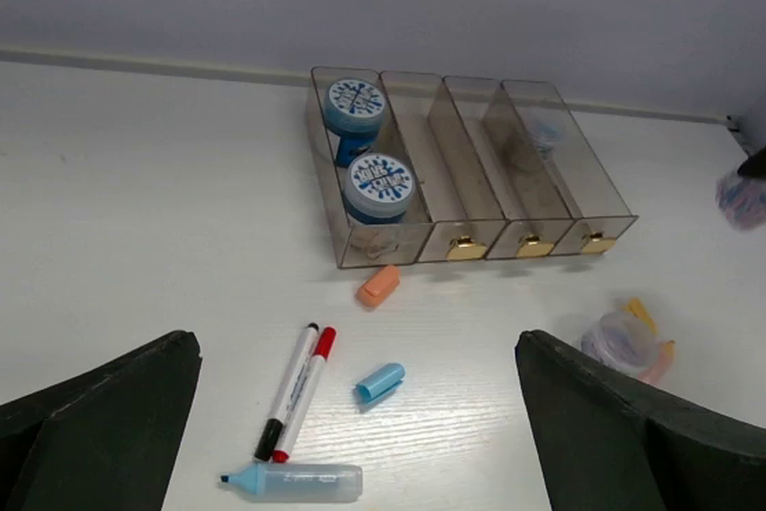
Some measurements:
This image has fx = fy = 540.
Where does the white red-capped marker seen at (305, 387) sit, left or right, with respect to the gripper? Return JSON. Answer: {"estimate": "left"}
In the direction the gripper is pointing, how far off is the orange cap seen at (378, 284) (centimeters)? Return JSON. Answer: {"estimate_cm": 22.9}
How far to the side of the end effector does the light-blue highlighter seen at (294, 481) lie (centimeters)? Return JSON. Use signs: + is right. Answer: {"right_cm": -5.4}
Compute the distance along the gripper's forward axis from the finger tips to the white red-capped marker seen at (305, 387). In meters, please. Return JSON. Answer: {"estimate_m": 0.126}
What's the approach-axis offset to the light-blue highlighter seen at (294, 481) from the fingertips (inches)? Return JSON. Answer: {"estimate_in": 2.0}
